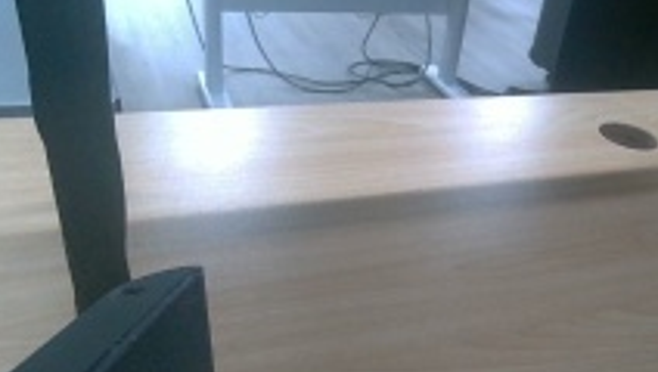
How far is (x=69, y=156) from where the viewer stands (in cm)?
13.9

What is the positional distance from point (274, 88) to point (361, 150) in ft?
5.770

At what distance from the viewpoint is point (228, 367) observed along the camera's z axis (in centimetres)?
24.7

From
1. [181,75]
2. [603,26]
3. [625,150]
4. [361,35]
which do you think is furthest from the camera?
[361,35]

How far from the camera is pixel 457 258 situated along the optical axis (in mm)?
315

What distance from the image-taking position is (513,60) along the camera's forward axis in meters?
2.554

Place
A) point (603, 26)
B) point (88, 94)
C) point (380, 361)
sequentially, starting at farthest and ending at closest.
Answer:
point (603, 26), point (380, 361), point (88, 94)

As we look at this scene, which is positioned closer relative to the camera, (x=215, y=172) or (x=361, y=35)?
(x=215, y=172)

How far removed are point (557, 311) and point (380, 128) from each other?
0.188 m

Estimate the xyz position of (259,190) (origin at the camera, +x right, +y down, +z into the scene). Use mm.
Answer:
(-35, 3, 358)

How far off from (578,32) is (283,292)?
1406mm

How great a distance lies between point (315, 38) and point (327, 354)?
2391 mm

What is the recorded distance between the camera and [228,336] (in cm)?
26.1

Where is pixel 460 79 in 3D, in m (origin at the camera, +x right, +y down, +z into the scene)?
(0.454, -0.364, 2.315)

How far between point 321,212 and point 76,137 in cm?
21.3

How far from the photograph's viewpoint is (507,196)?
0.371 m

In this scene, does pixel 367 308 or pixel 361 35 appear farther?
pixel 361 35

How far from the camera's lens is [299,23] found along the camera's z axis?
8.918ft

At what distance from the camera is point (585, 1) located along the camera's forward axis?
4.814 feet

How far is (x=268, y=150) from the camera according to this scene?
15.64 inches

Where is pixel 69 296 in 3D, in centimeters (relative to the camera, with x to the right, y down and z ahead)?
(-9.9, 4.3, 27.4)

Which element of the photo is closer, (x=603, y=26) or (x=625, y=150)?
(x=625, y=150)

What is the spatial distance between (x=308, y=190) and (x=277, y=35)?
2.279 m
